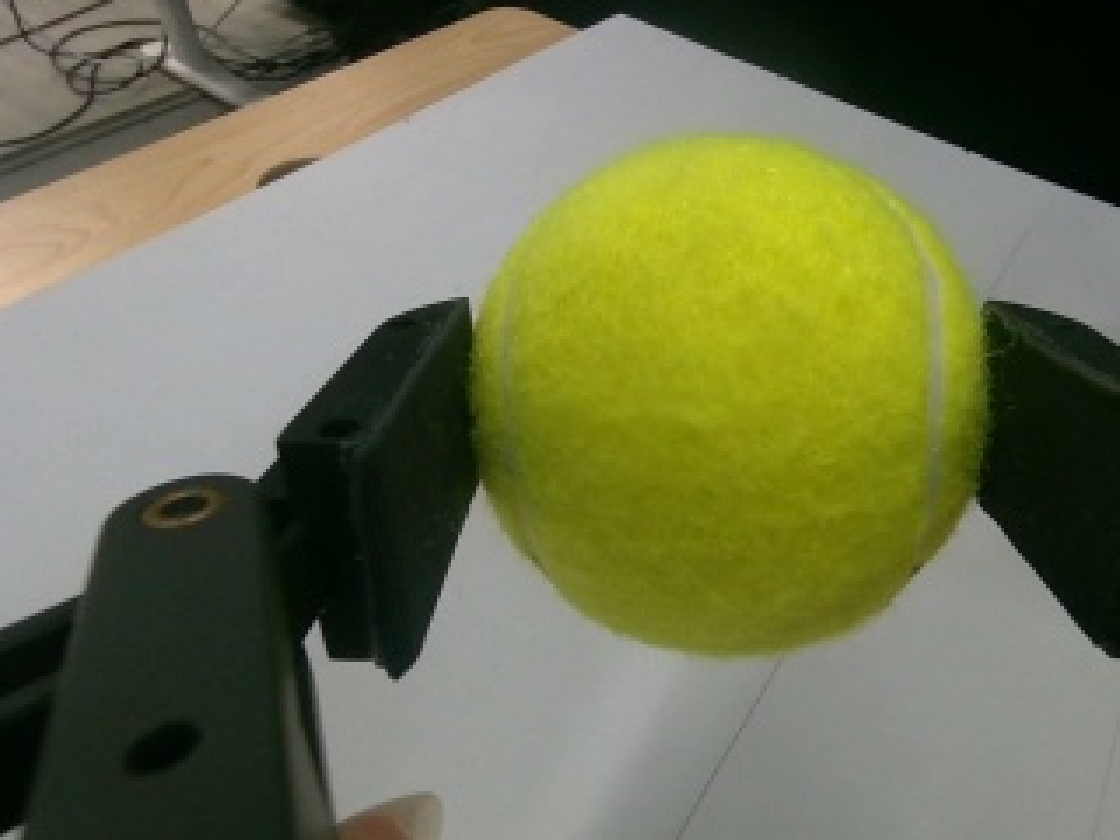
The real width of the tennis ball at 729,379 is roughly 2.5 inches.
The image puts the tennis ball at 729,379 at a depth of 3.1 inches.
